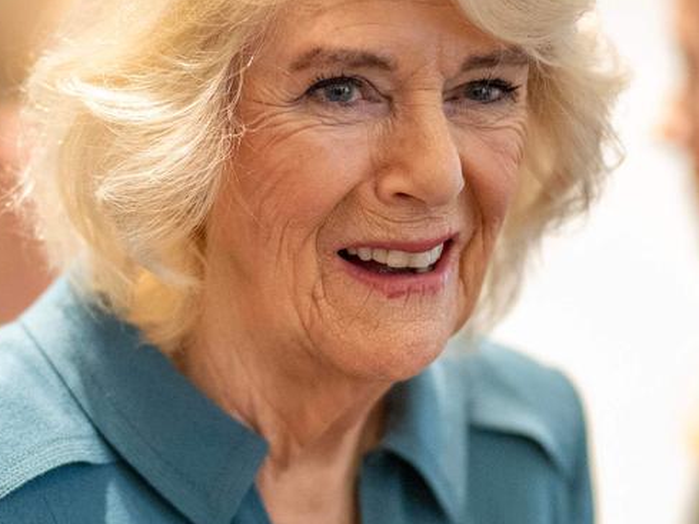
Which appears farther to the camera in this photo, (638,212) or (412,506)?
(638,212)

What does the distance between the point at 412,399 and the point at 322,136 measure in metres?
0.41

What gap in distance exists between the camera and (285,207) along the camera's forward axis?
156 cm

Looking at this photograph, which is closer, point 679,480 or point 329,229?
point 329,229

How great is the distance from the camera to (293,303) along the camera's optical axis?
62.4 inches

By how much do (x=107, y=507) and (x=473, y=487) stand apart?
1.56 feet

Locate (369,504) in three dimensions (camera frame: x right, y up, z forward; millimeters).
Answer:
(21, -256, 1752)

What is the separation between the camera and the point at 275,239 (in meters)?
1.58

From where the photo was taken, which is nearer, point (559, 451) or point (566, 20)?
point (566, 20)

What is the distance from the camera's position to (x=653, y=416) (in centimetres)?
421

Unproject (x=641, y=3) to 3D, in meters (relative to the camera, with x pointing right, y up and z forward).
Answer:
(0.70, 0.62, 4.00)

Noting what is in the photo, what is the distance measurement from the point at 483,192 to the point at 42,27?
155 cm

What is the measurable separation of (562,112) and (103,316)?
521 millimetres

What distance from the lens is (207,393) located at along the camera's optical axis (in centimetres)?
167

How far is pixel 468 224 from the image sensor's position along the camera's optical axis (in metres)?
1.64

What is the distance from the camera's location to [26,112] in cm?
168

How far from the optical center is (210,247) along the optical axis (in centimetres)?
164

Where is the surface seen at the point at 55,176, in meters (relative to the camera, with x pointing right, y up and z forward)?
(-0.29, 0.09, 1.64)

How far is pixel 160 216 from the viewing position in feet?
5.10

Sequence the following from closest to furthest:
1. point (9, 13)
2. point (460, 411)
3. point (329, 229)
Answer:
point (329, 229) → point (460, 411) → point (9, 13)

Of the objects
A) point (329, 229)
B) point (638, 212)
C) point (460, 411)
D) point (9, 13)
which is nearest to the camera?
point (329, 229)

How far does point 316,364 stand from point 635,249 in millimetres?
2620

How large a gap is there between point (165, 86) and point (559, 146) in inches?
18.3
